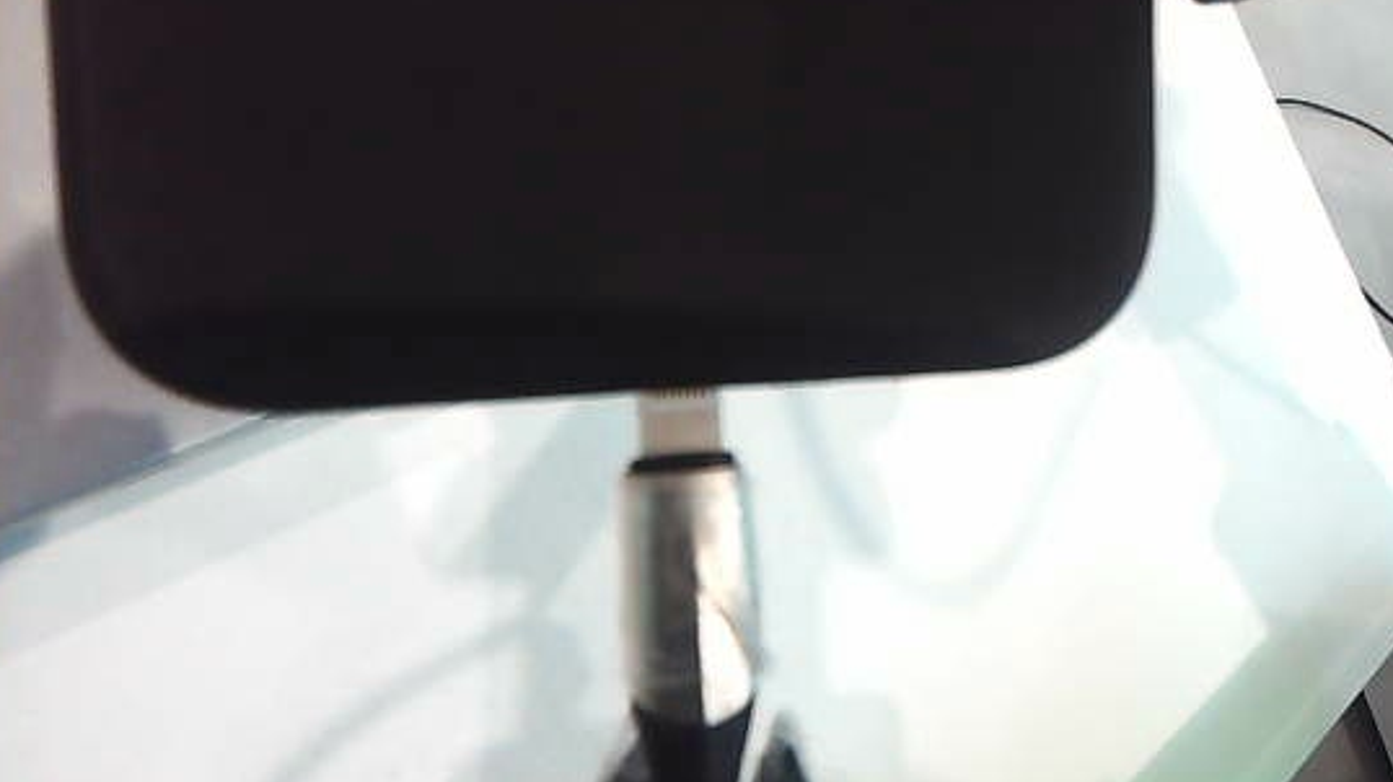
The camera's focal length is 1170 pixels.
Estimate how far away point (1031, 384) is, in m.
0.304
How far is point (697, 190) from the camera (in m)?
0.078
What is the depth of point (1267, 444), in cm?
36.0
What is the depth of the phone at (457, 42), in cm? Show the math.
Actual span: about 7.3 cm
Edge pixels: (50, 42), (1150, 42)
Apparent span = 1150 - 50 = 1100 px
Distance from the camera = focal length * actual span / apparent span = 1170 * 7.3 / 1100 = 7.8 cm
